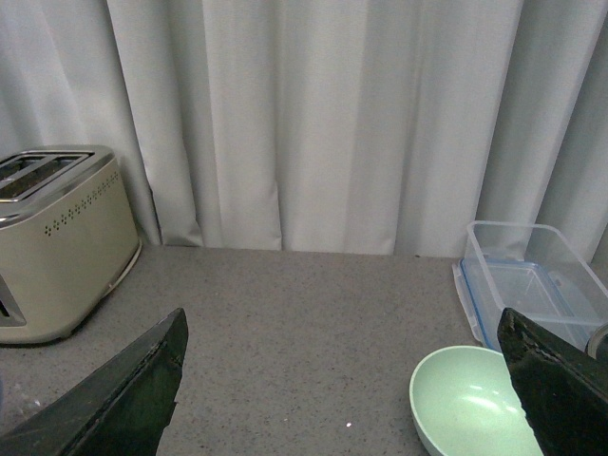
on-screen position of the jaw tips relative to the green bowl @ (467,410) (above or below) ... above
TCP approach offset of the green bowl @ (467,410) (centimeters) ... 16.6
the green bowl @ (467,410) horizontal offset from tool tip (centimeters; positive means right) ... +15.9
